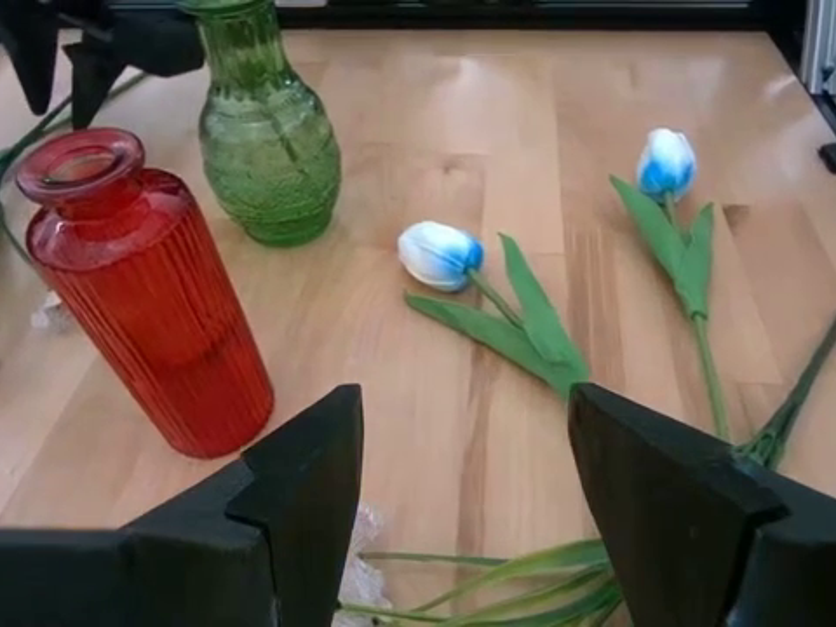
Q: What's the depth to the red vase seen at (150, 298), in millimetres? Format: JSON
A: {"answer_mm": 177}
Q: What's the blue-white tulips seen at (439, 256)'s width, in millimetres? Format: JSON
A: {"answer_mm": 46}
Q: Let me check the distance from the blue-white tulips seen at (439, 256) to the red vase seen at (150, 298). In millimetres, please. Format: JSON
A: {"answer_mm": 151}
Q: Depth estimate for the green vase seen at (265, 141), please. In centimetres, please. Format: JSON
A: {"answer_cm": 27.7}
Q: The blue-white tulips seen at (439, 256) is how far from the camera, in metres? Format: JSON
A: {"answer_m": 0.291}
